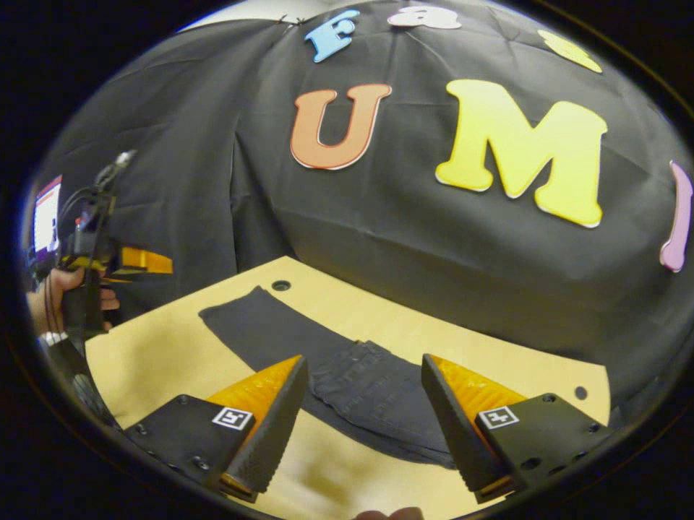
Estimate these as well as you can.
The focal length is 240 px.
For this image, determine the depth of the spot at pixel column 192, row 176.
A) 26.1 inches
B) 13.4 inches
-> A
How far does the spot at pixel column 482, row 327 lie from the point of view of this shot?
A) 11.3 inches
B) 19.1 inches
-> B
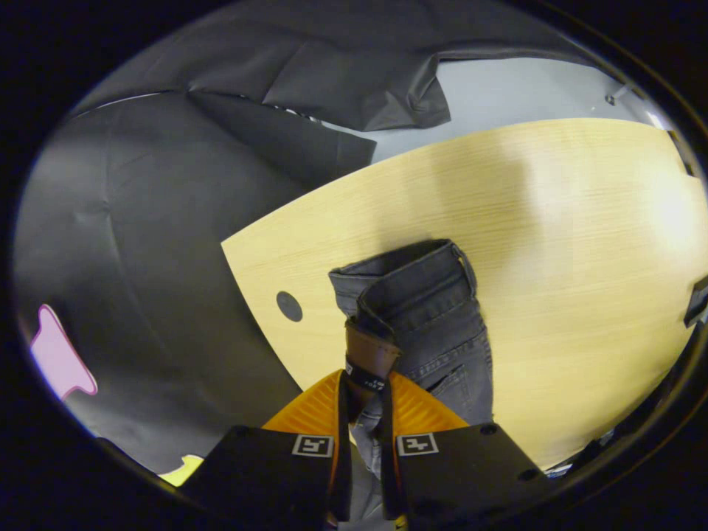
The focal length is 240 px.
For this image, determine the depth of the spot at pixel column 239, row 290.
A) 16.4 inches
B) 7.5 inches
-> A
How far does the spot at pixel column 476, row 209 lie from the point of view of this shot?
A) 7.1 inches
B) 3.5 inches
C) 14.6 inches
-> A
